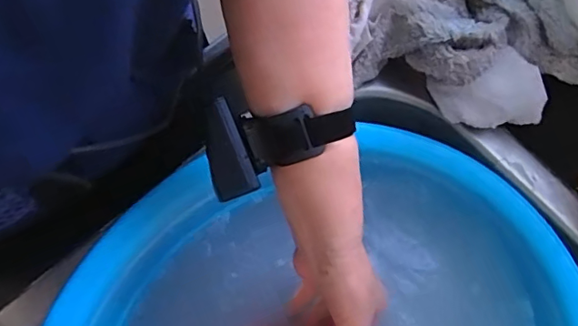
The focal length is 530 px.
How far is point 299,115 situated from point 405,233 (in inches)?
7.78

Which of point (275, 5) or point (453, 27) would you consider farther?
point (453, 27)

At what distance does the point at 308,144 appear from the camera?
0.357 meters

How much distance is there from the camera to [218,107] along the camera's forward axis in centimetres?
37.6

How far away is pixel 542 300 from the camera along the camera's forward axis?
1.514 ft

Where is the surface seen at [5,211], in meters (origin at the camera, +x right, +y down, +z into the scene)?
(-0.185, 0.032, 0.355)

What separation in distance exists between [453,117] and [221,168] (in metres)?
0.224

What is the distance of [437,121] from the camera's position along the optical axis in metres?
0.494

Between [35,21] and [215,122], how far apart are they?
0.178 m

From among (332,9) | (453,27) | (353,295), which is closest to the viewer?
(332,9)

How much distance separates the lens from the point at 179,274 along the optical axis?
505mm

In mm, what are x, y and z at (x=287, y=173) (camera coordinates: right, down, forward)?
(0, 7, 372)

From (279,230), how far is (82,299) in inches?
7.05

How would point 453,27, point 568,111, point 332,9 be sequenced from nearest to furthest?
1. point 332,9
2. point 453,27
3. point 568,111

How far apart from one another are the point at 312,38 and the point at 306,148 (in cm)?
7.3

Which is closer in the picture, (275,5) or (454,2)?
(275,5)

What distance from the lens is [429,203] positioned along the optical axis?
491mm

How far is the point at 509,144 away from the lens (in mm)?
475

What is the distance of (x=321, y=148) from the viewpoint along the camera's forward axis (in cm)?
36.0

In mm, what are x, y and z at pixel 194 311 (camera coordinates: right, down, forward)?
(-87, 139, 495)

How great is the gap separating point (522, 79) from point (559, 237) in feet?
0.470

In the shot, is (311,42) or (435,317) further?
(435,317)

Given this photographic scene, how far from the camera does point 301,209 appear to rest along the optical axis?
15.00 inches
